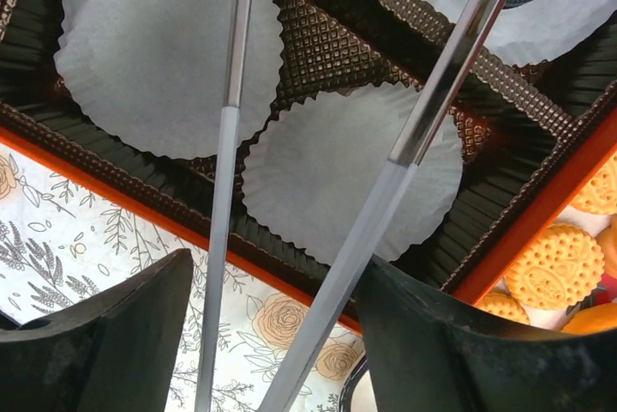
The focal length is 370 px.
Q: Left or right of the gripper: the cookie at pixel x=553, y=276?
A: right
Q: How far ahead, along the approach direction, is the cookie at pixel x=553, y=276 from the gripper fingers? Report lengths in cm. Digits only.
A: 1.3
